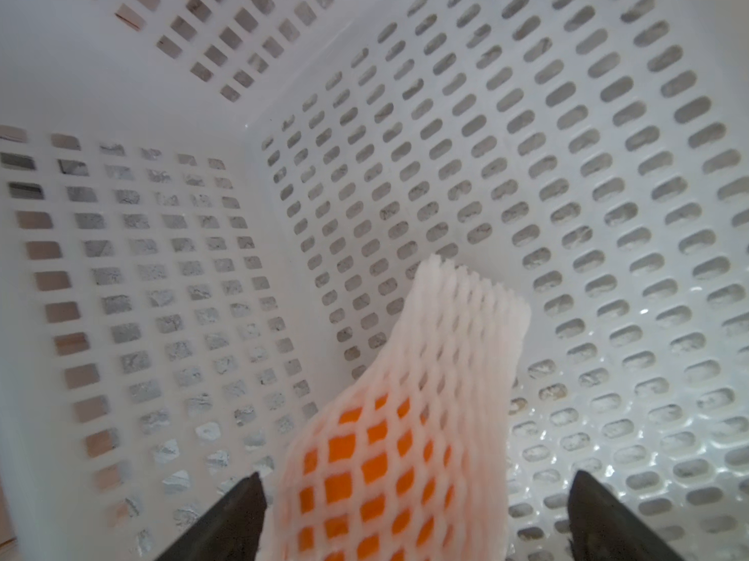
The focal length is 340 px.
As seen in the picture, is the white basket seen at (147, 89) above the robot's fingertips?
Yes.
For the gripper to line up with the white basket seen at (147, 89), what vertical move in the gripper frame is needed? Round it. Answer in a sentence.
The up/down move of the end effector in its own frame that lines it up with the white basket seen at (147, 89) is 10cm up.
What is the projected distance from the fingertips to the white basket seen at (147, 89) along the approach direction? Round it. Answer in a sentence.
The white basket seen at (147, 89) lies ahead of the gripper tips, along the gripper axis, by 10cm.
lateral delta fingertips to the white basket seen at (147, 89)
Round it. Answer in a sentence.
Measured sideways from the fingers, the position of the white basket seen at (147, 89) is 11cm left.
